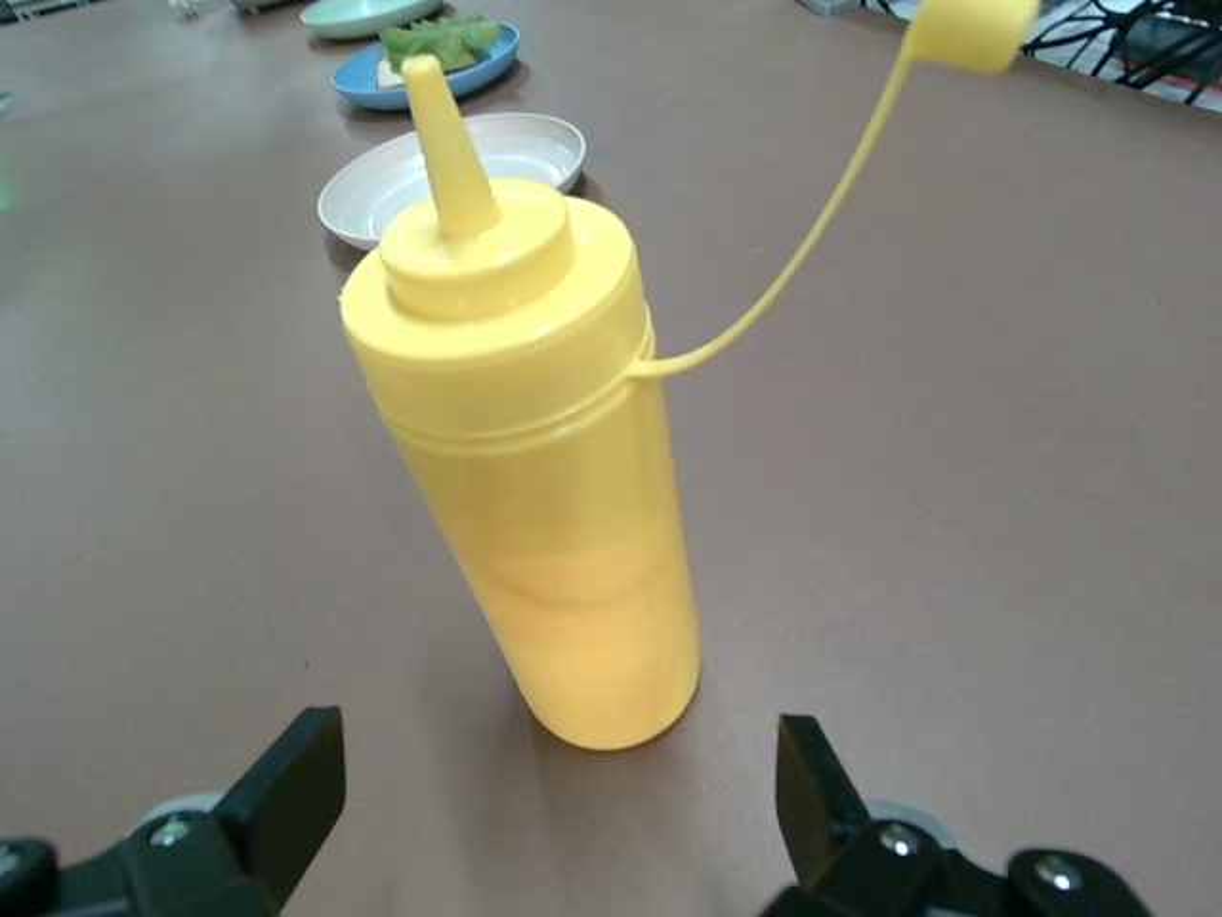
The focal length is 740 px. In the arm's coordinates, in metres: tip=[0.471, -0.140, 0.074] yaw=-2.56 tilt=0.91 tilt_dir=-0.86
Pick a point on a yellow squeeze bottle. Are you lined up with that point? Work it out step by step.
Yellow squeeze bottle: pixel (537, 480)
Where the gripper would land if it went straight down: (624, 846)
Gap right in the picture ≈ 0.004 m
Gap up in the picture ≈ 0.028 m
Picture right, in the arm's axes = (cos(yaw), sin(yaw)) = (cos(-2.56), sin(-2.56)) = (-0.836, -0.549)
Picture up, in the arm's axes = (-sin(yaw), cos(yaw)) = (0.549, -0.836)
Move = gap right × picture right + gap up × picture up = 0.004 × (-0.836, -0.549) + 0.028 × (0.549, -0.836) = (0.012, -0.026) m
Target = tip + move = (0.471, -0.140) + (0.012, -0.026) = (0.483, -0.166) m
Length of the move = √(0.012² + (-0.026)²) = 0.029 m
Lined up (within 0.02 m)? 0.029 ≥ 0.02, so no
